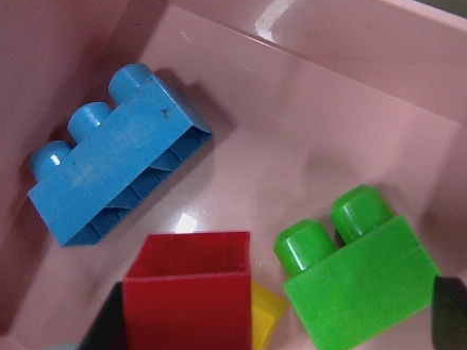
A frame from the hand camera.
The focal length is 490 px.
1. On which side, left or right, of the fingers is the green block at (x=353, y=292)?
right
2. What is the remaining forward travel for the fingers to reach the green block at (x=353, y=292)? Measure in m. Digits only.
0.053
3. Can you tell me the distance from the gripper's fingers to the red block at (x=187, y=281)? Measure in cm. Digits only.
4.6
